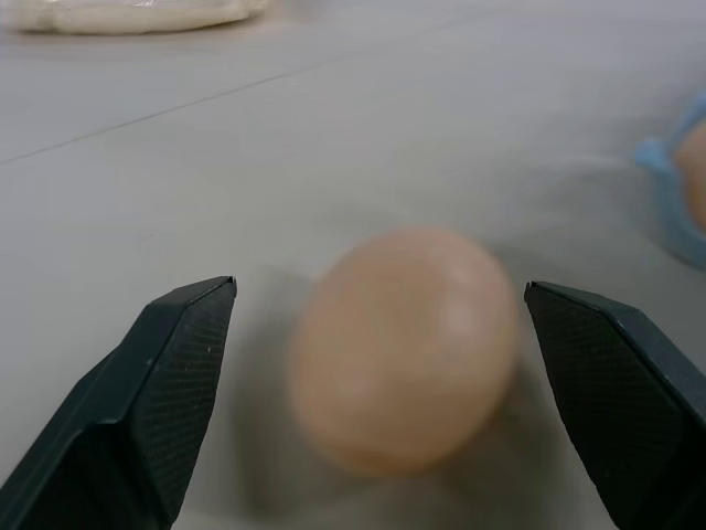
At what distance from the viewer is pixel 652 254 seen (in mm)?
123

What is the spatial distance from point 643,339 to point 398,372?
3.8cm

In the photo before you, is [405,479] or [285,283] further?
[285,283]

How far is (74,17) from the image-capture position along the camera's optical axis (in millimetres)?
272

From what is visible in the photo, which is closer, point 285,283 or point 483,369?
point 483,369

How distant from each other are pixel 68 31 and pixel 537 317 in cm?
33.9

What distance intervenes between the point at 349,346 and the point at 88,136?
179mm

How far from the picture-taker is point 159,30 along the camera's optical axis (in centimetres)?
26.7

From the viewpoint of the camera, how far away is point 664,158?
146 mm

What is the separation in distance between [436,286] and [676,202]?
100mm

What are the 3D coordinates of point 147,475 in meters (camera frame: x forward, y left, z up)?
(0.059, 0.028, -0.029)

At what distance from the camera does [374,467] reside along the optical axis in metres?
0.08

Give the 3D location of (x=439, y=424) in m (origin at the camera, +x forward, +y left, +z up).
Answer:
(0.075, -0.015, -0.027)

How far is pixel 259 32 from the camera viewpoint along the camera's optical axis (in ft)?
0.91

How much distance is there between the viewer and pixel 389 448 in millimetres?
76

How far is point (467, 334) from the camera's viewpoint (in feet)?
0.26

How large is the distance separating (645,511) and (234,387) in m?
0.08

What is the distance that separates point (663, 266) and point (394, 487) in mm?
98

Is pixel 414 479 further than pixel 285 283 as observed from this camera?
No

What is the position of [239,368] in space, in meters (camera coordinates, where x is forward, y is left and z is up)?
(0.097, 0.025, -0.023)

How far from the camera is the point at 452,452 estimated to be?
0.08 meters
